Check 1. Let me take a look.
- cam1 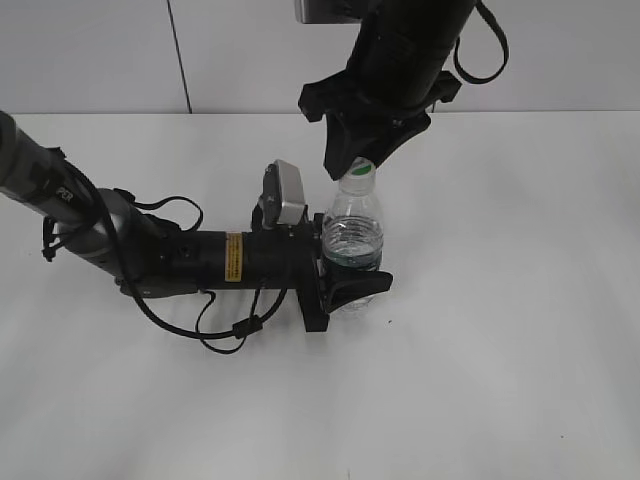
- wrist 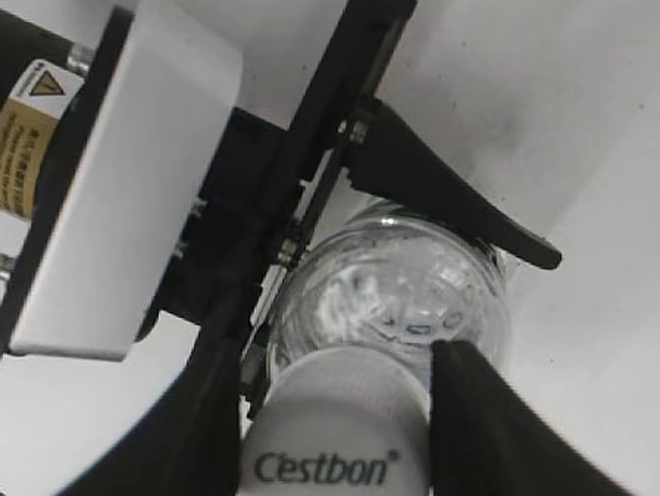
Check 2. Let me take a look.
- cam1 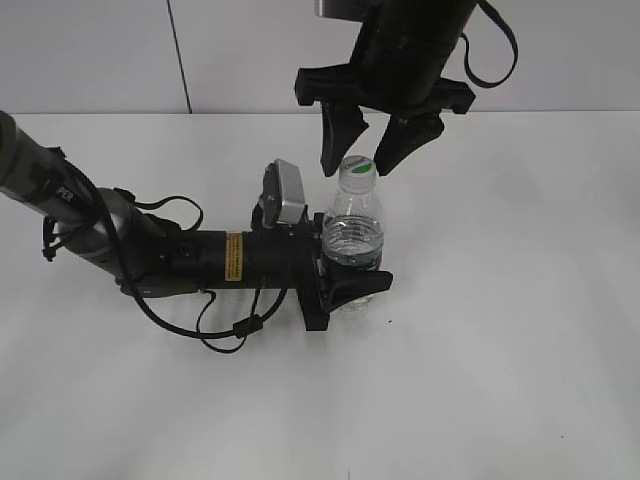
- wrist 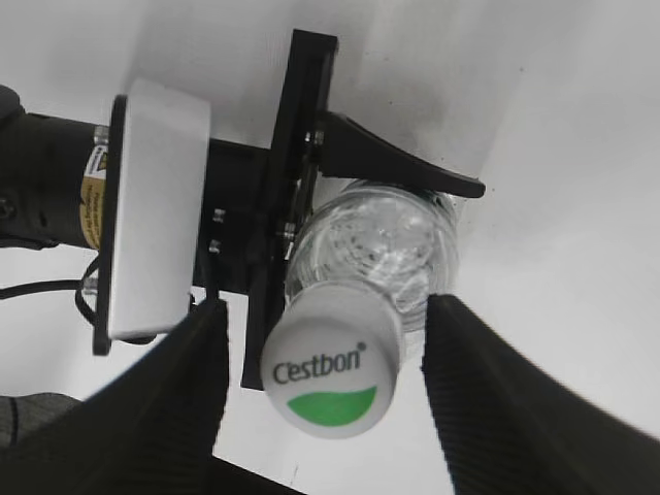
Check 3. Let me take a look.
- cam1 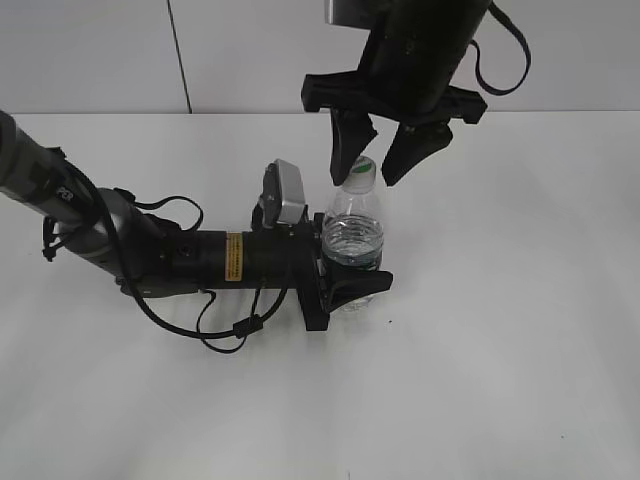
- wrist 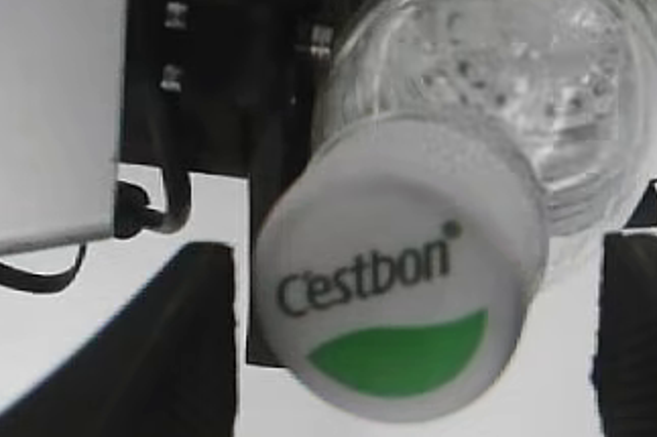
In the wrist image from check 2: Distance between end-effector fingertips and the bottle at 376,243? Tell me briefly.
5.4 centimetres, roughly.
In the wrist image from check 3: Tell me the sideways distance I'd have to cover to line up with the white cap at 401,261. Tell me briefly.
Close to 0.2 centimetres left.
